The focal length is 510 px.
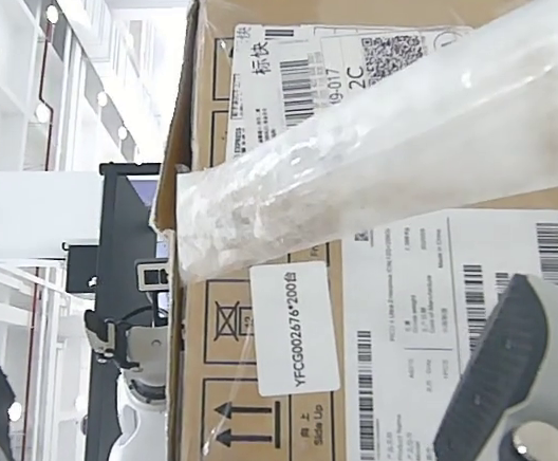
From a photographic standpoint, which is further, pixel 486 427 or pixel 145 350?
pixel 145 350

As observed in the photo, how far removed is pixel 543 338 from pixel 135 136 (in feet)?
20.549

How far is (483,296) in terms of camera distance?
194 mm

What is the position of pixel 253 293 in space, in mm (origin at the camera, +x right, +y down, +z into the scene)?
(-11, 27, 193)

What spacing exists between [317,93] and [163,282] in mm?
373

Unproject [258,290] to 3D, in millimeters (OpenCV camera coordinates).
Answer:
(-9, 26, 193)

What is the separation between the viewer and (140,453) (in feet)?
1.782

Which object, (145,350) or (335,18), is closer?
(335,18)

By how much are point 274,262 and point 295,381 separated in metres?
0.045

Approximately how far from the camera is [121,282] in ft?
3.183

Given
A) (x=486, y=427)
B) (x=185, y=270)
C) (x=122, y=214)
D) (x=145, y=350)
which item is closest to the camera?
(x=486, y=427)

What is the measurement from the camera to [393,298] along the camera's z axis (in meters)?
0.193

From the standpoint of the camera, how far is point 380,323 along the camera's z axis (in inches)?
7.51

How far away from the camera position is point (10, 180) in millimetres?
3847

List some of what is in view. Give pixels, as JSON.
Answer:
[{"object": "clear tape-like strip", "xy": [550, 100]}]

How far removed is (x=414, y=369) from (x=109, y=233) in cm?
84.7

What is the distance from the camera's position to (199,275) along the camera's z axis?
19.1cm

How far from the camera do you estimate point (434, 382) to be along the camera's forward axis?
0.608 ft
